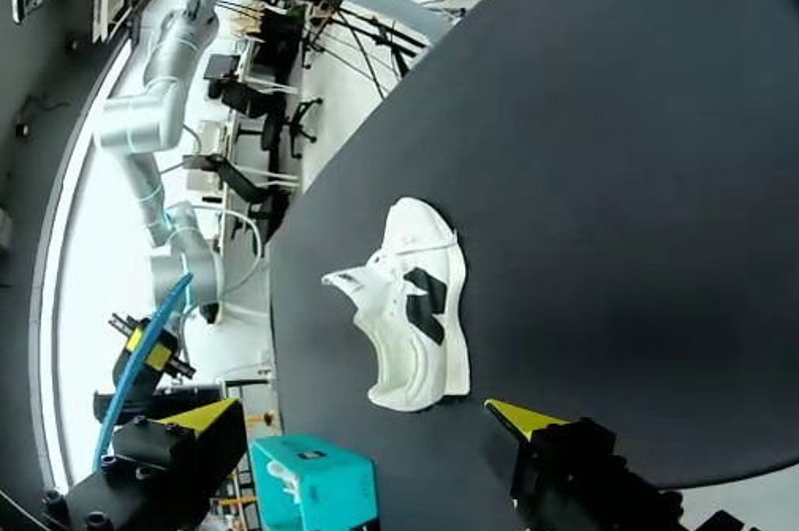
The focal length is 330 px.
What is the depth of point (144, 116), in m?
0.462
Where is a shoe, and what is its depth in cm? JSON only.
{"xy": [404, 294], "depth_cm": 40.1}
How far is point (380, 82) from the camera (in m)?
2.034
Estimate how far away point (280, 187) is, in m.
3.382
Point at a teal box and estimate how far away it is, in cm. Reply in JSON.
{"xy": [315, 485], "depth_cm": 50.8}
